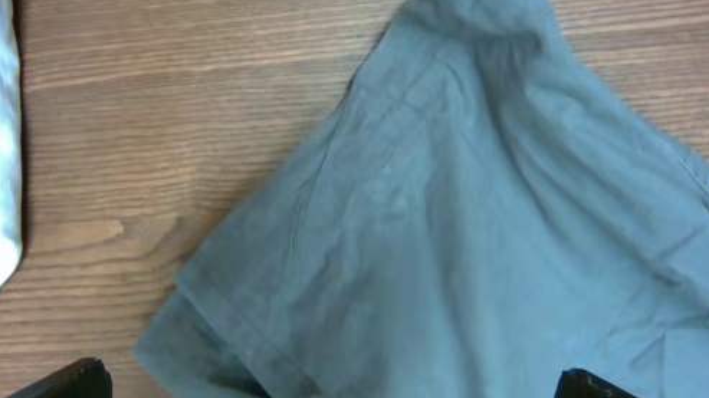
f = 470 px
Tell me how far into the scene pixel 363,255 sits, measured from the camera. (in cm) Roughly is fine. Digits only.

29

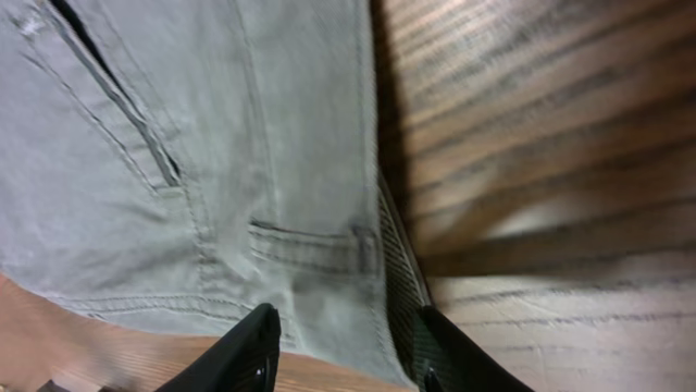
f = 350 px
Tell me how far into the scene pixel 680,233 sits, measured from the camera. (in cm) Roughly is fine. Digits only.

7

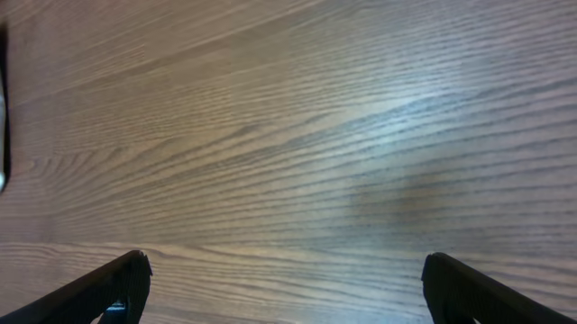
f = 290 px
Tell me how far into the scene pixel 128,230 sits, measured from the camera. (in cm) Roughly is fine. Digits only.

36

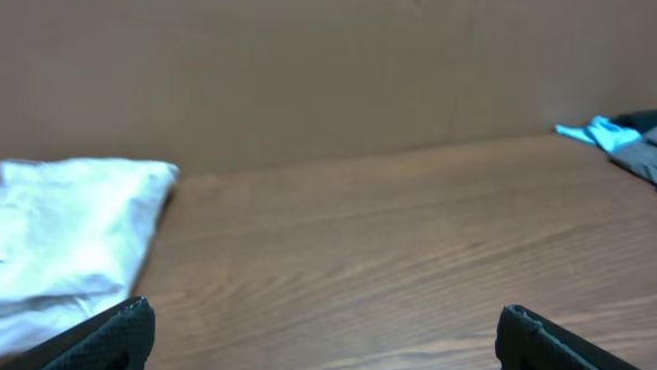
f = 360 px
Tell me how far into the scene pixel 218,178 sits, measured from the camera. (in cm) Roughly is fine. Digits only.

61

